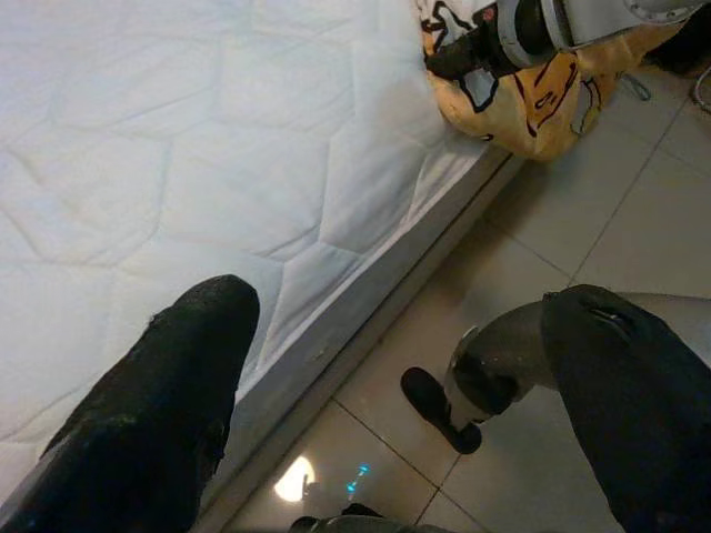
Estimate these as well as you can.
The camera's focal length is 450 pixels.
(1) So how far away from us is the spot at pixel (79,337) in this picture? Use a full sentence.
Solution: In camera coordinates, the spot at pixel (79,337) has a depth of 27.7 cm.
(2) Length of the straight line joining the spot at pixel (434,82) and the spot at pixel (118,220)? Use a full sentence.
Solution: The spot at pixel (118,220) lies at a distance from the spot at pixel (434,82) of about 29.2 cm.
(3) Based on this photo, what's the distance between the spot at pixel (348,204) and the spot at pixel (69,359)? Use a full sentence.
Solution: Measured in 3D, the distance from the spot at pixel (348,204) to the spot at pixel (69,359) is 22.7 cm.
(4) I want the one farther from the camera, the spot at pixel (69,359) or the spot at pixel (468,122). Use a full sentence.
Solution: Between the spot at pixel (468,122) and the spot at pixel (69,359), the one that lies farther from the camera is the spot at pixel (468,122).
